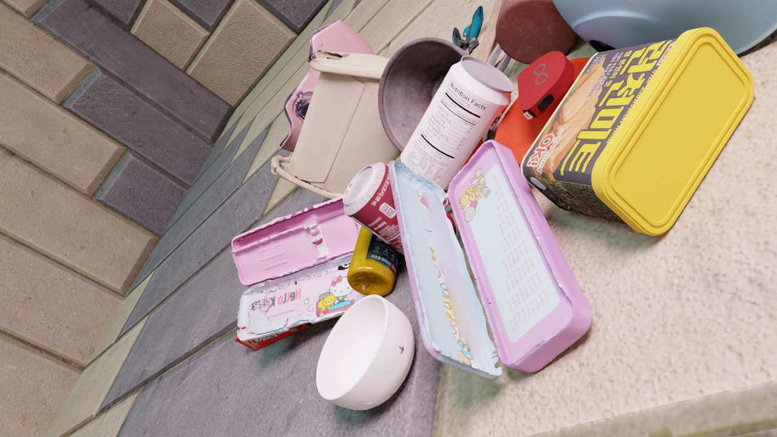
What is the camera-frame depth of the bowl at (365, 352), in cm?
52.3
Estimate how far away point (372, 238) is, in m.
0.643
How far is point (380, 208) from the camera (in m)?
0.538
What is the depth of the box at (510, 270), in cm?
44.1
